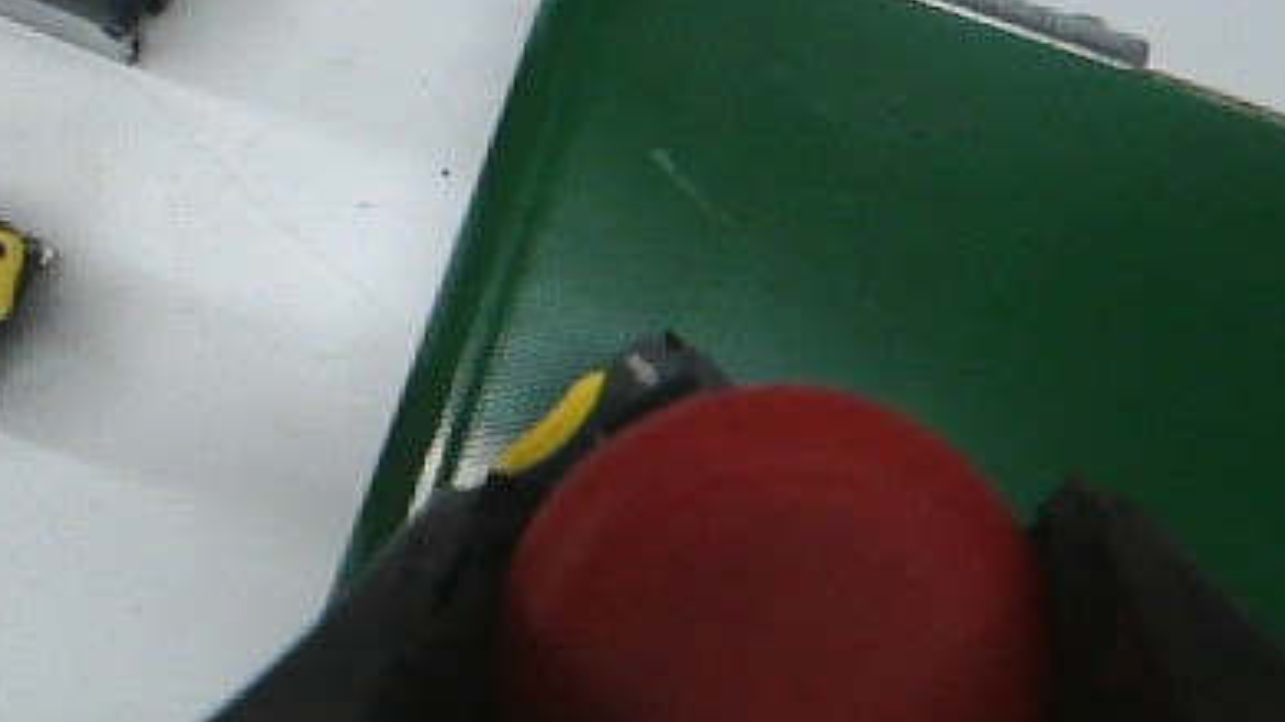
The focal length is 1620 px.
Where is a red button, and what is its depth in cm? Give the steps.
Location: (779, 601)
Edge pixels: (502, 689), (1042, 689)
Size in pixels = 1042 − 502 = 540 px
Physical size ≈ 3.5 cm
Depth = focal length × physical size / size in pixels = 1620 × 3.5 / 540 = 10.5 cm
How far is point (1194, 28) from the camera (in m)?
0.299
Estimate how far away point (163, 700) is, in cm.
24.9
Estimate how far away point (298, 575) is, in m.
0.256
